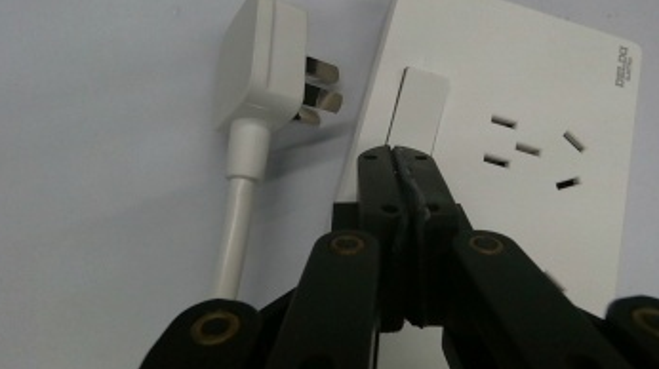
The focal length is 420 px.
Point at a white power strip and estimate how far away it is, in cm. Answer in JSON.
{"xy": [505, 84], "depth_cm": 13.0}
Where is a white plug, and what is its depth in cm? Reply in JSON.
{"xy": [267, 96], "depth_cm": 11.0}
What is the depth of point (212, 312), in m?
0.06
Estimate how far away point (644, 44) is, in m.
0.17
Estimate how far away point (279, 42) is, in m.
0.11
